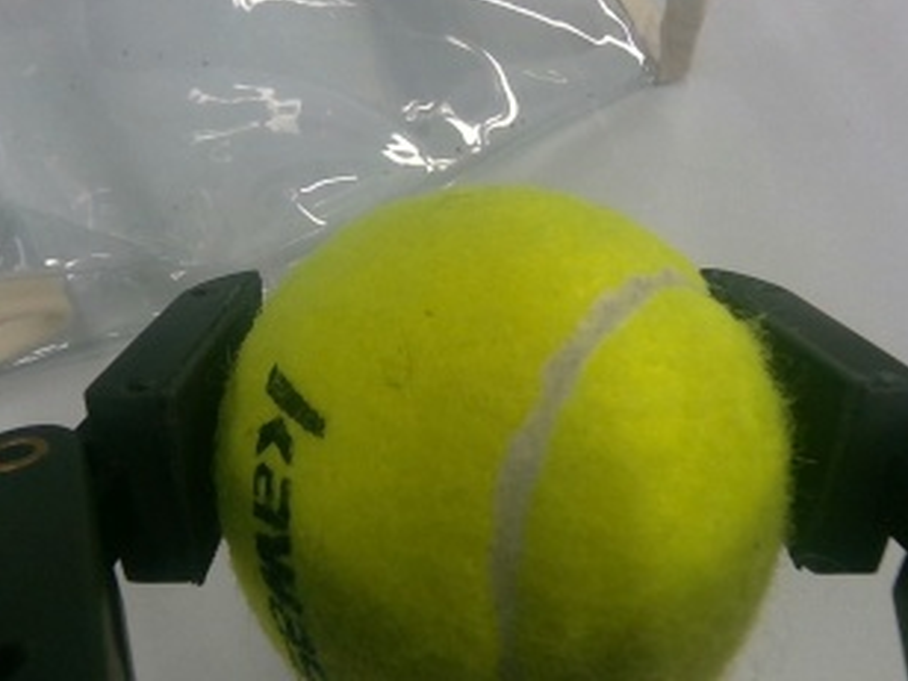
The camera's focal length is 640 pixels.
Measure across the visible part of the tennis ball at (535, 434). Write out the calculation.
Actual size: about 6.4 cm
Edge pixels: (222, 434), (785, 434)
Size in pixels = 785 - 222 = 563 px
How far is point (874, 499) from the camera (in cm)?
7.4
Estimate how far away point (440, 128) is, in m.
0.20
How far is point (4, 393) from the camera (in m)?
0.18
